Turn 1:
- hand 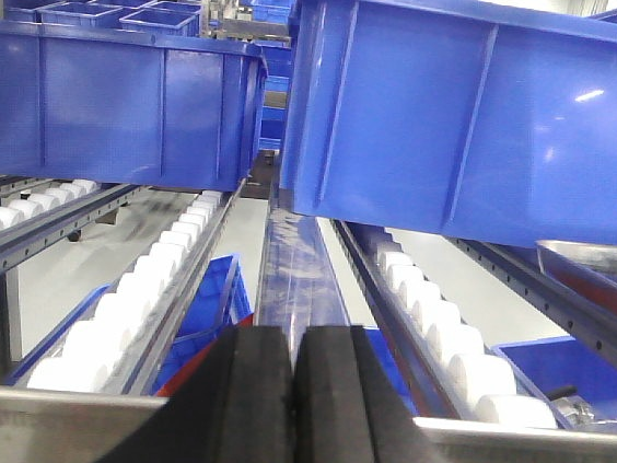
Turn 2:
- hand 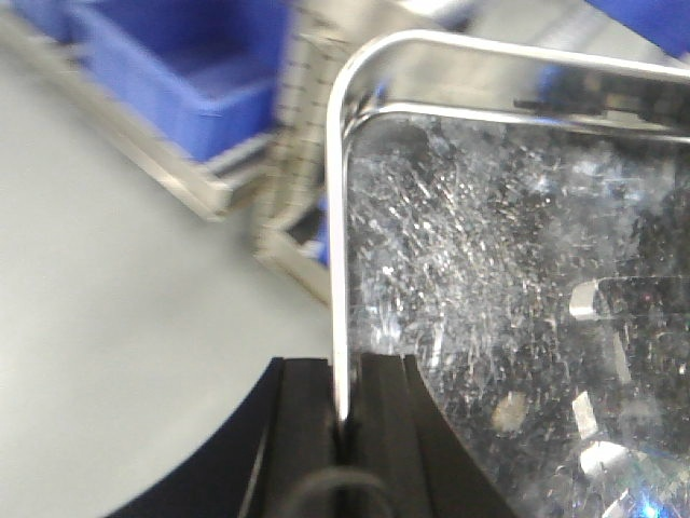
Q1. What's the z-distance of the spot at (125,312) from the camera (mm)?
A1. 1242 millimetres, roughly.

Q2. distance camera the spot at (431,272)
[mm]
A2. Somewhere near 175 millimetres.

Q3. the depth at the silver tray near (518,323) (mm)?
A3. 182 millimetres from the camera.

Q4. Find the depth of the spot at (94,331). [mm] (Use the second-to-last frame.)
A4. Approximately 269 millimetres.

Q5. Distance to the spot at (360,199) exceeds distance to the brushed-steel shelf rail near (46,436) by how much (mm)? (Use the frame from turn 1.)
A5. 270 millimetres more distance.

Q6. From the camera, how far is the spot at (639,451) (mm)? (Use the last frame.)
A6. 185 millimetres or so.

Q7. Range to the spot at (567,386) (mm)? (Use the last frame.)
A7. The depth is 180 millimetres.

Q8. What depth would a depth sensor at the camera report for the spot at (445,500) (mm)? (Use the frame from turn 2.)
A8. It's 77 millimetres away.

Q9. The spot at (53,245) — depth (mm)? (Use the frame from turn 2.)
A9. The camera is 1285 millimetres from the spot at (53,245).

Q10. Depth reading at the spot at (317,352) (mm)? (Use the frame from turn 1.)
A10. About 95 millimetres from the camera.

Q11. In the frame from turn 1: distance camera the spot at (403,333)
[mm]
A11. 330 millimetres.

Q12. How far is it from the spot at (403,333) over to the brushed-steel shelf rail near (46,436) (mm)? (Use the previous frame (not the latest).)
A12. 214 millimetres

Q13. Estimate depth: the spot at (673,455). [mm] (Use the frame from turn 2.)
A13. That's 192 millimetres.

